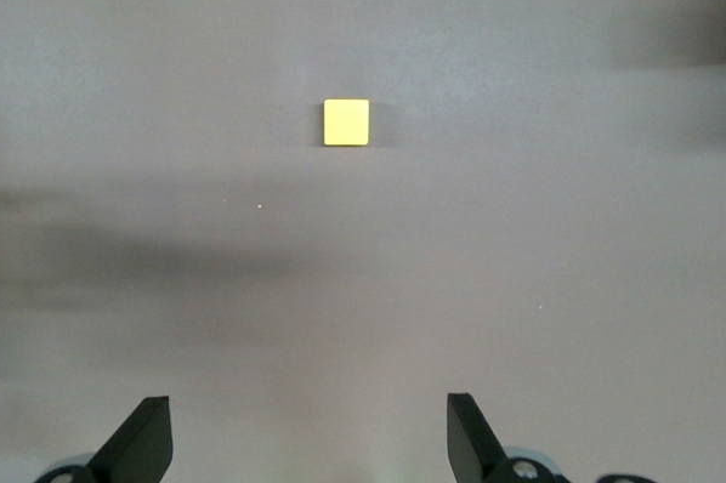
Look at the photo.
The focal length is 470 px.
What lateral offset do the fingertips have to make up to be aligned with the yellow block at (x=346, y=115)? Right 21 mm
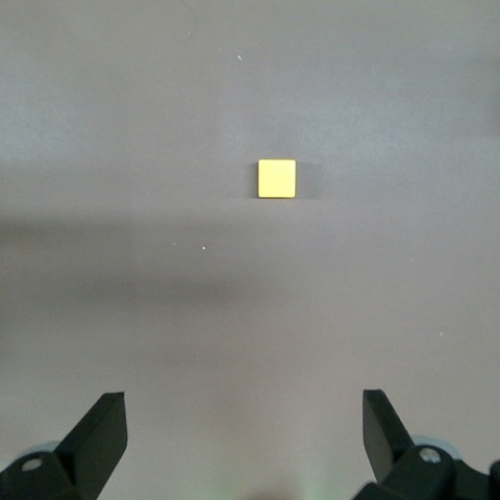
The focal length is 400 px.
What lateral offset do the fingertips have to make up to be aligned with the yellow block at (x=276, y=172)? Right 22 mm
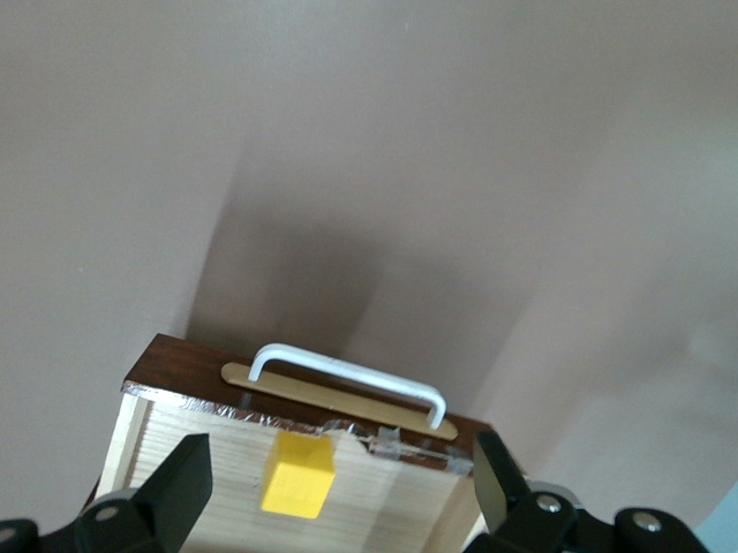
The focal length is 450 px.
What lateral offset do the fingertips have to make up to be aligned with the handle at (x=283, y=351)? Left 55 mm
